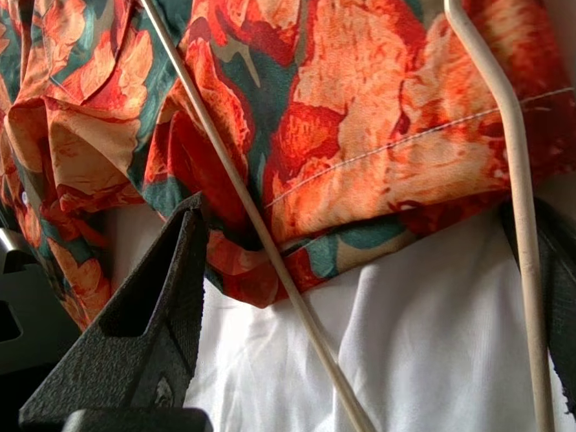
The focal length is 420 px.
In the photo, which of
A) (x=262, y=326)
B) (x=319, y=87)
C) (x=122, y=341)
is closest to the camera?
(x=122, y=341)

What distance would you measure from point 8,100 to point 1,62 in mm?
31

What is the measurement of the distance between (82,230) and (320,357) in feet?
0.648

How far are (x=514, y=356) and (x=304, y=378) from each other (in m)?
0.081

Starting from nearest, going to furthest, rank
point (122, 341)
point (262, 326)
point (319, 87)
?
point (122, 341), point (319, 87), point (262, 326)

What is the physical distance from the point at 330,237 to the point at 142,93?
0.132 meters

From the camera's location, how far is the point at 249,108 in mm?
148

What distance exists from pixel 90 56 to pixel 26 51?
97mm

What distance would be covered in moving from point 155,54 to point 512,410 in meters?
0.200

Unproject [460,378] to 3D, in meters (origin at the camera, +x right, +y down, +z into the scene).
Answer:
(0.046, 0.043, 0.106)

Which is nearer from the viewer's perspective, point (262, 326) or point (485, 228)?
point (485, 228)

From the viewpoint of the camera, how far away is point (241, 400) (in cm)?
19.5

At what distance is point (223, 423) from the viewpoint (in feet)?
0.694

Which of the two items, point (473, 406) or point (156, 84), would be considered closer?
point (473, 406)

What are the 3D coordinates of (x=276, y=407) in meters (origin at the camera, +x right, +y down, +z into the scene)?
(-0.005, 0.080, 0.173)

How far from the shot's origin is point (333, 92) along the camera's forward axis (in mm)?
117

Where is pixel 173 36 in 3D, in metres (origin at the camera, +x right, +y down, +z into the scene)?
(-0.049, -0.078, 0.185)

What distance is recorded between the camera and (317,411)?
0.152 metres

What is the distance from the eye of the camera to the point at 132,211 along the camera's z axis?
257 millimetres

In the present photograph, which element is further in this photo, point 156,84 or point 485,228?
point 156,84

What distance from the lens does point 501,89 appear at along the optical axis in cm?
7.9

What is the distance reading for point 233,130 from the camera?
15.7 centimetres

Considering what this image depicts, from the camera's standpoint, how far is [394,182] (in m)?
0.101
